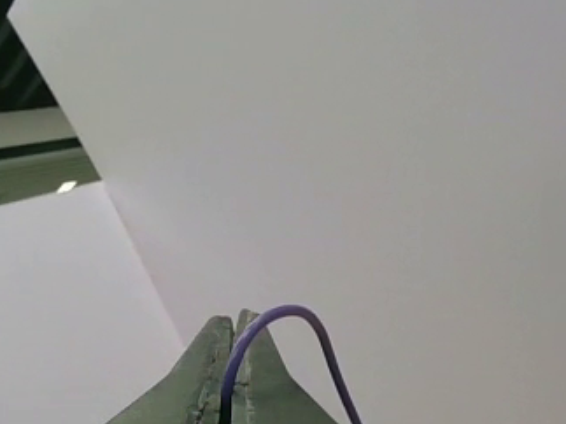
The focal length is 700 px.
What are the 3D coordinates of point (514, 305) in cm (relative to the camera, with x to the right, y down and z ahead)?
(18.4, 7.5, 55.3)

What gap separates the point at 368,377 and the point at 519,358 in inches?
6.29

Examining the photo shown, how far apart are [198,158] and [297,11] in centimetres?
20.5

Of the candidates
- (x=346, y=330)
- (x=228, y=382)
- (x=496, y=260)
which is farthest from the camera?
(x=346, y=330)

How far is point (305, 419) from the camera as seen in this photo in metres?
0.089

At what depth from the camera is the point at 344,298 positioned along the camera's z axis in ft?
2.176

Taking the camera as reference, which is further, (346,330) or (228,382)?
(346,330)

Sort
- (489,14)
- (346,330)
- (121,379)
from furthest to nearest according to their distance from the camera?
(121,379)
(346,330)
(489,14)

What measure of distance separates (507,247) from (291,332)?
0.252 meters

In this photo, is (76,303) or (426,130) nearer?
(426,130)

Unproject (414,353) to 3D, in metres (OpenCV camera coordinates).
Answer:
(0.119, 0.128, 0.627)

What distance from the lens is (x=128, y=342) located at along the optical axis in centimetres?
79.9

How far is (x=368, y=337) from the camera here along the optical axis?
0.658 meters

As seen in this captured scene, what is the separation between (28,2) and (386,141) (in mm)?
525

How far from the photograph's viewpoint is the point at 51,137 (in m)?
2.548

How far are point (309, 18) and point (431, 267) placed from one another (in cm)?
23.6

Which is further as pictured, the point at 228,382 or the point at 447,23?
the point at 447,23

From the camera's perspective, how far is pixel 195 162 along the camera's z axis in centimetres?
74.5

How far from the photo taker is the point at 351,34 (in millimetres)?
575

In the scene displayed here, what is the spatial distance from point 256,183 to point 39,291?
0.281 metres

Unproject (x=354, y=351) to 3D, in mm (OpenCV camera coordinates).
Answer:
(70, 136, 674)

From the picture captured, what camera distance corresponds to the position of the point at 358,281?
2.118 feet

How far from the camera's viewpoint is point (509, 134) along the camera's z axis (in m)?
0.515
